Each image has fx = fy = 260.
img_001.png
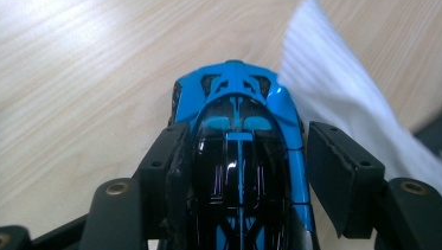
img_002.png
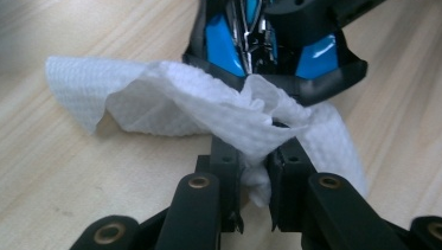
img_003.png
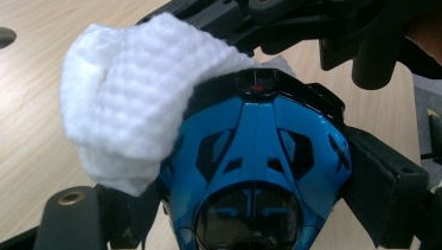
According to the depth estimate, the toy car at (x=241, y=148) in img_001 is 0.09 m from the camera.
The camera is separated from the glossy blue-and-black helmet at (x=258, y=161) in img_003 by 0.07 m.
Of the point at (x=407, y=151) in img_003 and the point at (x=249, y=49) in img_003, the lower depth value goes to the point at (x=249, y=49) in img_003.
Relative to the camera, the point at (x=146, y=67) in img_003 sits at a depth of 0.07 m.
